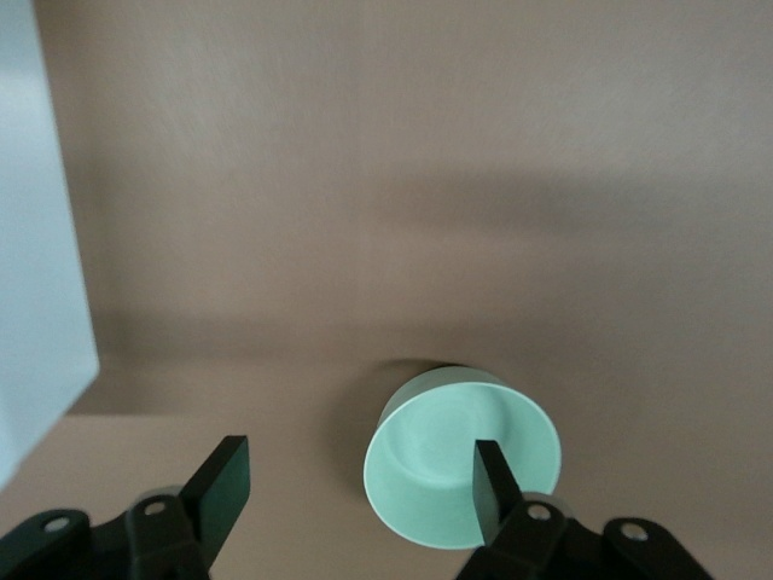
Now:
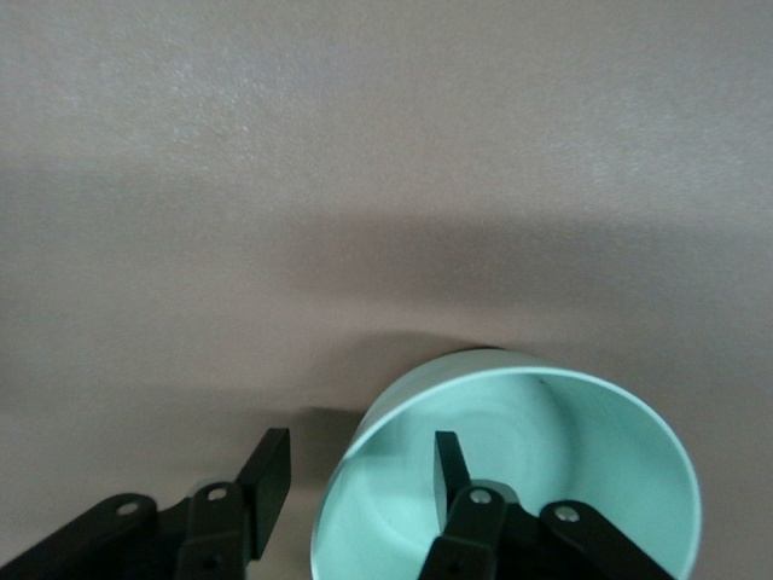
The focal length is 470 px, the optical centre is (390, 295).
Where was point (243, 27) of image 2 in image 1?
[307, 212]
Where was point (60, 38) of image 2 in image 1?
[214, 226]
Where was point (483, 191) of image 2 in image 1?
[440, 283]
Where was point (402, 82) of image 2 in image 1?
[392, 232]
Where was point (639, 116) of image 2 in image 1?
[522, 238]
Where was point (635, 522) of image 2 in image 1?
[532, 453]
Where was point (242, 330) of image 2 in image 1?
[313, 364]
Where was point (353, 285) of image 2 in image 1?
[372, 337]
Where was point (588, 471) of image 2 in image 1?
[510, 428]
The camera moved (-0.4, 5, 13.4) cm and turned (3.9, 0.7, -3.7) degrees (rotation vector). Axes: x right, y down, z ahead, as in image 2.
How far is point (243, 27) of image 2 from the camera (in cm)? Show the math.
Match in image 1: (307, 212)
Lens distortion: small
Corrected for the turn = (307, 212) rotated by (-3.9, -0.7, 3.7) degrees = (306, 239)
Disparity in y = 239 - 27 = 212 px
Pixels from centre = 239 - 295 = -56 px
Depth = (focal length * move down - pixels from centre * move ahead) / disparity = (470 * 5 - (-56) * 13.4) / 212 = (2350 - (-750.4)) / 212 = 3100.4 / 212 = 14.6 cm
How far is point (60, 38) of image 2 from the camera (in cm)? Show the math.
Match in image 1: (214, 226)
Lens distortion: small
Corrected for the turn = (214, 226) rotated by (-3.9, -0.7, 3.7) degrees = (213, 247)
Disparity in y = 247 - 38 = 209 px
Pixels from centre = 247 - 295 = -48 px
Depth = (focal length * move down - pixels from centre * move ahead) / disparity = (470 * 5 - (-48) * 13.4) / 209 = (2350 - (-643.2)) / 209 = 2993.2 / 209 = 14.3 cm
